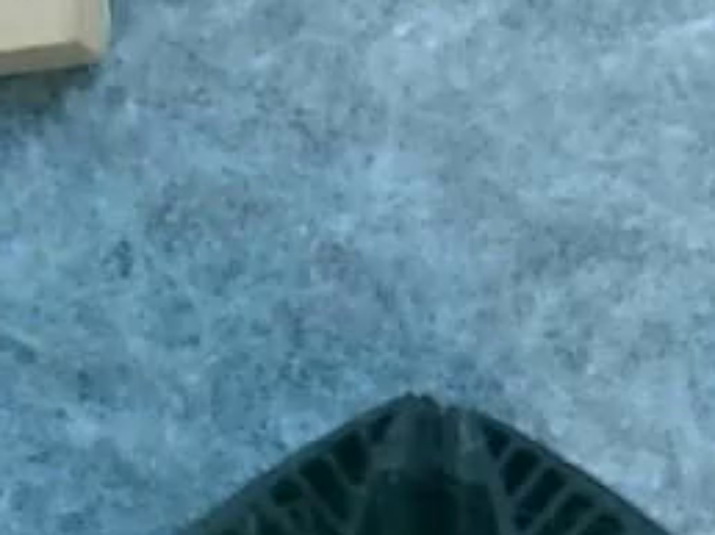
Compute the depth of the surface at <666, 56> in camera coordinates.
approx. 13.7cm
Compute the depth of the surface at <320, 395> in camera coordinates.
approx. 14.2cm
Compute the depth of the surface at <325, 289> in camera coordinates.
approx. 14.3cm
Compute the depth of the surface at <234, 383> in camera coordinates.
approx. 14.4cm
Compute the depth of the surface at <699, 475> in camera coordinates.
approx. 13.2cm
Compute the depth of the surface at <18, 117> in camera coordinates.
approx. 15.4cm
